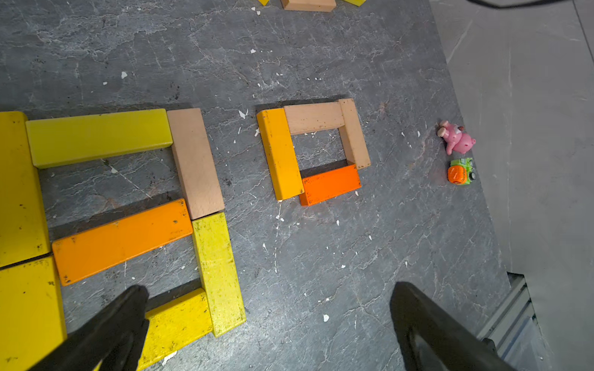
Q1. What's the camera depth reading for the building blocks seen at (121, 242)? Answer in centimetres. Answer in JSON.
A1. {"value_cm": 17.3}

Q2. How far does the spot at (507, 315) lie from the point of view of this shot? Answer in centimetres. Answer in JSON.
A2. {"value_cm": 54.1}

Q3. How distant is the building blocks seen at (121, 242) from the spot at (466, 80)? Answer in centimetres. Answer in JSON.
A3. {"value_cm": 72.5}

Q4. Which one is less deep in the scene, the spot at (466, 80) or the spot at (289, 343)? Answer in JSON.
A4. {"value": "spot at (289, 343)"}

